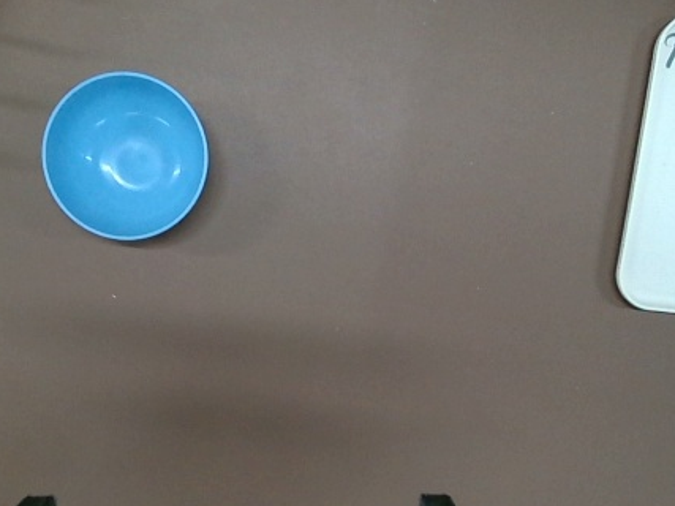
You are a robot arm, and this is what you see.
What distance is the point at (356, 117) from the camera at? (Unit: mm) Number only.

553

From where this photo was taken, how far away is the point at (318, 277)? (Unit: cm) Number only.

56

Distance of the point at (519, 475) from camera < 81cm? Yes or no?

Yes.

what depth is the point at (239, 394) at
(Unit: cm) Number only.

56

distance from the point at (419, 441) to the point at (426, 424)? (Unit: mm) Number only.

18

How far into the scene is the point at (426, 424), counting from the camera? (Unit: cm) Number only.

58

